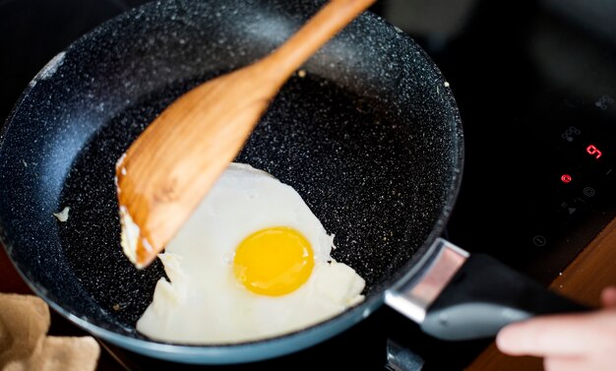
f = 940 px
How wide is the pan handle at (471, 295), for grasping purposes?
4 cm
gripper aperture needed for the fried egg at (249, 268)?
12 cm
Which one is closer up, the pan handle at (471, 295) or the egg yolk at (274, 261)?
the pan handle
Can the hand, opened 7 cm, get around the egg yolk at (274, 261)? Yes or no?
yes
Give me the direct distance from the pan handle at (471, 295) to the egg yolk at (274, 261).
13 cm
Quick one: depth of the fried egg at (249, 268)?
51 cm
